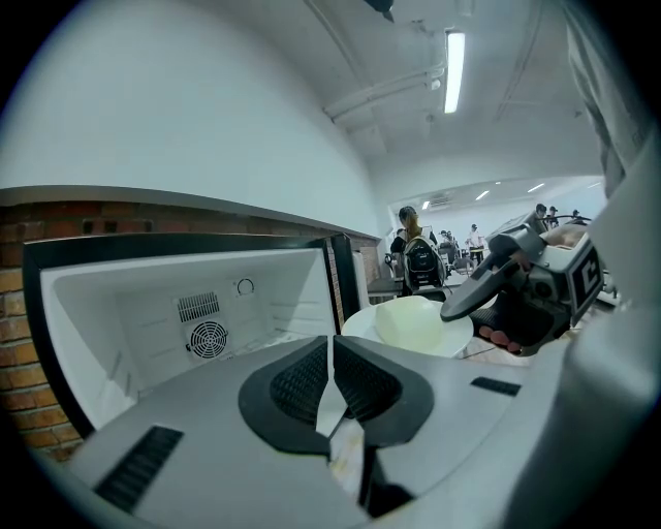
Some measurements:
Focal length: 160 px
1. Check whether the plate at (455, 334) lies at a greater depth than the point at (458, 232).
no
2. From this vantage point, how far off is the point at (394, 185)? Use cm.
Around 280.9 centimetres.
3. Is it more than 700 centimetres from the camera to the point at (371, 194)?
no
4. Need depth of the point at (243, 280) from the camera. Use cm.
Looks like 36.4 centimetres.
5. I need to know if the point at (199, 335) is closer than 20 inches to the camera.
yes
